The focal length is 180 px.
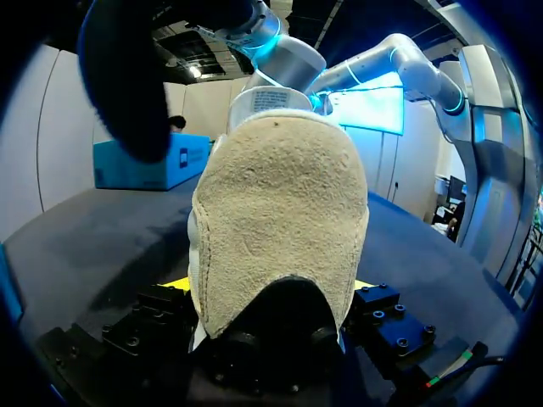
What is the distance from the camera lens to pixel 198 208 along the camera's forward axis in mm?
67

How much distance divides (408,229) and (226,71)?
5.55 meters

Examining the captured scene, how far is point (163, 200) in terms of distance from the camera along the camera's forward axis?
32.2cm

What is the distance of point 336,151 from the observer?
0.209ft

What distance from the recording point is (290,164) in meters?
0.06

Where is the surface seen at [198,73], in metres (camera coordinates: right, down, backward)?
(-2.079, -3.969, -3.877)

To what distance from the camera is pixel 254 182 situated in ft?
0.21

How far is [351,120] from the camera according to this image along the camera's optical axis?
4.748 ft

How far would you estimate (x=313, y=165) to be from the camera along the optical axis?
63 millimetres

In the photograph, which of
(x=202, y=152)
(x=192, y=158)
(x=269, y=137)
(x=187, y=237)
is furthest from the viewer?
(x=202, y=152)

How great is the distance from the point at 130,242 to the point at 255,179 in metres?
0.20

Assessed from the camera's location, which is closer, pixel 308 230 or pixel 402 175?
pixel 308 230

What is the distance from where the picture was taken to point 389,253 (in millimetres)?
201

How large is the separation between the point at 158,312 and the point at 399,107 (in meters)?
1.89

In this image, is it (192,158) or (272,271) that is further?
(192,158)

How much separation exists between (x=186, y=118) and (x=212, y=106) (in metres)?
0.47

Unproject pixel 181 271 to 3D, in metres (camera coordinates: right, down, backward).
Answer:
(-0.082, 0.060, -0.146)

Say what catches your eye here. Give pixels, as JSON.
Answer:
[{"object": "insole", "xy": [128, 85]}]
